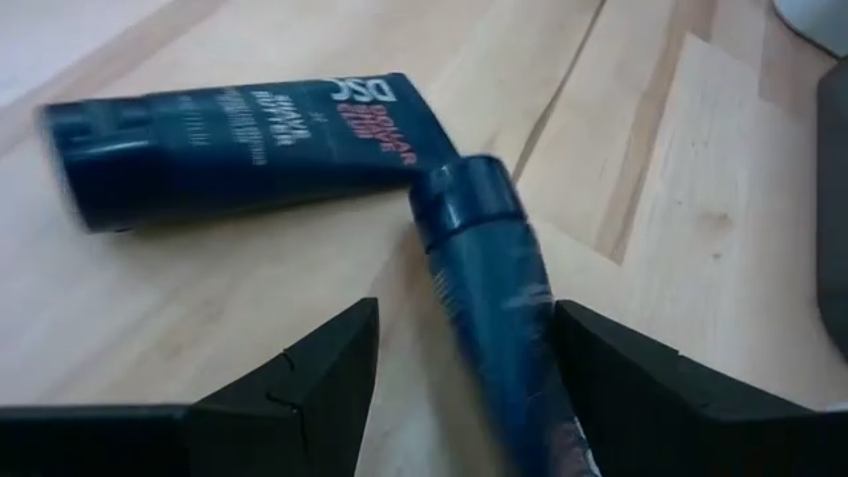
After the dark blue tube @ [478, 237] and the small dark tube @ [199, 153] trade places, the dark blue tube @ [478, 237] ends up on which side of where it started in the image, right or left? left
With y measured downward from the top of the image, whose center has the lower y number, the dark blue tube @ [478, 237] or the small dark tube @ [199, 153]? the small dark tube
A vertical line sweeps across the photo from left to right. Which does it reach last, the dark blue tube @ [478, 237] or the small dark tube @ [199, 153]? the dark blue tube
